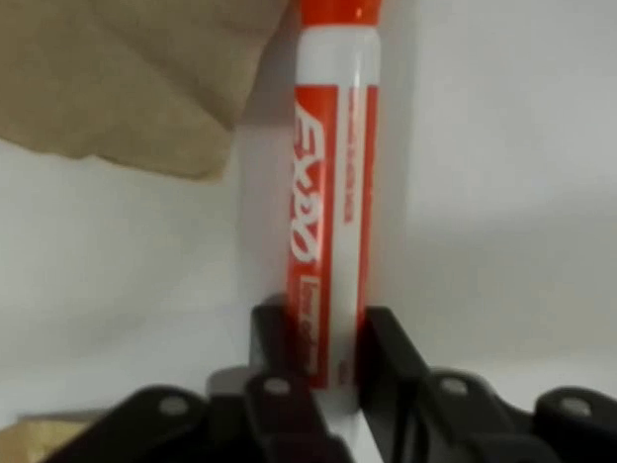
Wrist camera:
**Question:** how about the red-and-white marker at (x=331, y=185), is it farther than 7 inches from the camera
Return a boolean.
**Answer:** False

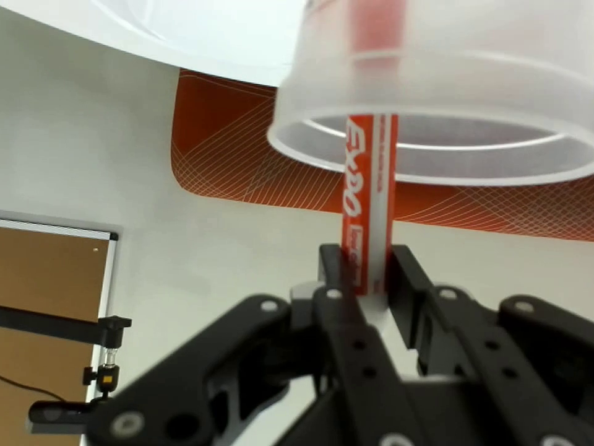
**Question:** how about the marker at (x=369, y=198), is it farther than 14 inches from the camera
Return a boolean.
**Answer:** False

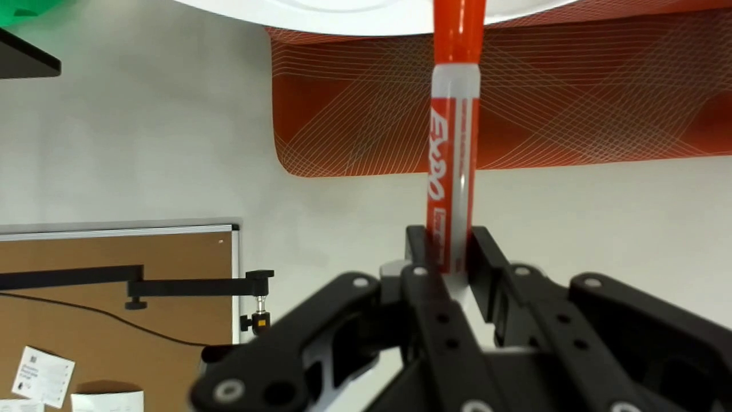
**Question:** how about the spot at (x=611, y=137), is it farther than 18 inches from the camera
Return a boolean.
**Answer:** True

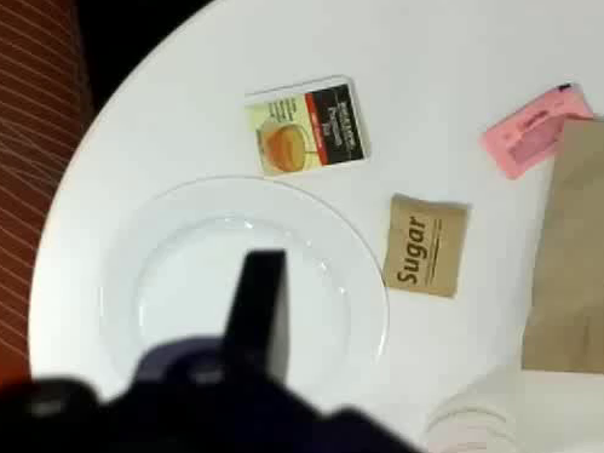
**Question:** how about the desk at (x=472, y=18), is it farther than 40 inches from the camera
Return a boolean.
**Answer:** False

